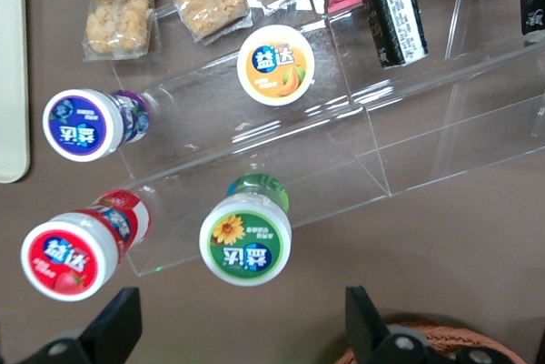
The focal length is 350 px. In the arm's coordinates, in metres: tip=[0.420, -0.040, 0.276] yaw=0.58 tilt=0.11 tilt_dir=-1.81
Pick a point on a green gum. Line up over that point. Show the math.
Green gum: at (246, 236)
Where the gripper would land: (259, 241)
Gap right in the picture ≈ -0.007 m
Gap up in the picture ≈ 0.004 m
Picture right, in the arm's axes = (cos(yaw), sin(yaw)) = (cos(0.58), sin(0.58)) = (0.836, 0.548)
Picture up, in the arm's axes = (-sin(yaw), cos(yaw)) = (-0.548, 0.836)
Move = gap right * picture right + gap up * picture up = -0.007 * (0.836, 0.548) + 0.004 * (-0.548, 0.836) = (-0.008, 0.000) m
New position = tip + move = (0.420, -0.040) + (-0.008, 0.000) = (0.412, -0.040) m
Length of the move = sqrt((-0.008)^2 + 0.000^2) = 0.008 m
Lined up before moving (within 0.02 m)? 0.008 < 0.02, so yes
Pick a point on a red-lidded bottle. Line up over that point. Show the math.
Red-lidded bottle: at (72, 254)
Where the gripper would land: (259, 241)
Gap right in the picture ≈ -0.117 m
Gap up in the picture ≈ -0.008 m
Picture right, in the arm's axes = (cos(yaw), sin(yaw)) = (cos(0.58), sin(0.58)) = (0.836, 0.548)
Picture up, in the arm's axes = (-sin(yaw), cos(yaw)) = (-0.548, 0.836)
Move = gap right * picture right + gap up * picture up = -0.117 * (0.836, 0.548) + (-0.008) * (-0.548, 0.836) = (-0.093, -0.071) m
New position = tip + move = (0.420, -0.040) + (-0.093, -0.071) = (0.327, -0.111) m
Length of the move = sqrt((-0.093)^2 + (-0.071)^2) = 0.117 m
Lined up before moving (within 0.02 m)? 0.117 >= 0.02, so no
